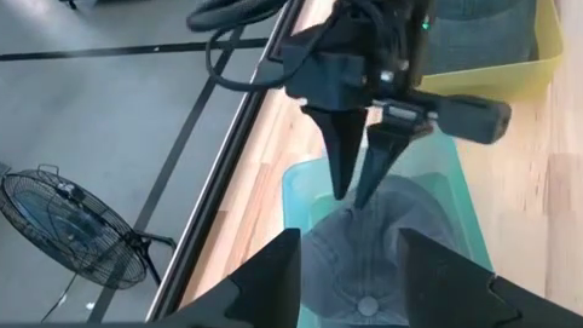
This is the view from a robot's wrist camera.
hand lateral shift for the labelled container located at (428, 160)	Right: 4.7 inches.
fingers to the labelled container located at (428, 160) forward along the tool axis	13.5 inches.
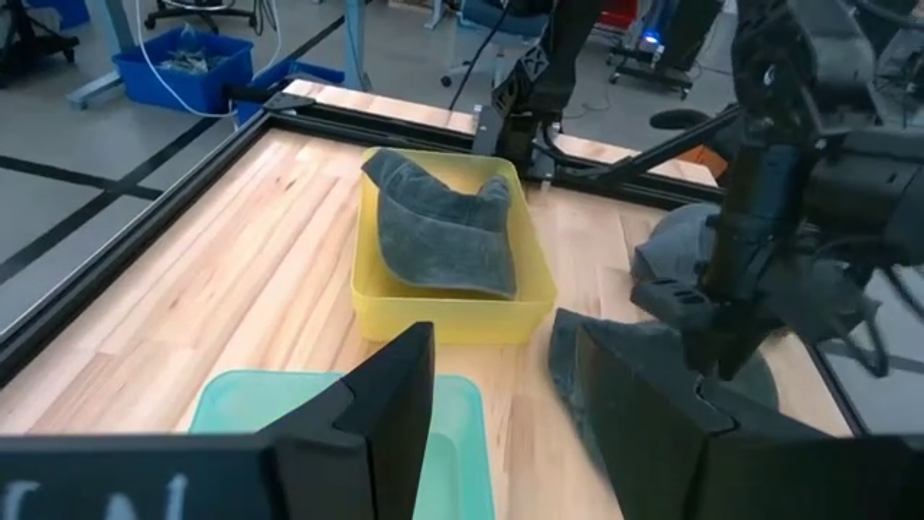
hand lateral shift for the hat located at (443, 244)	Left: 1.3 inches.
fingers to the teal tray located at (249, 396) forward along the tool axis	7.3 inches.
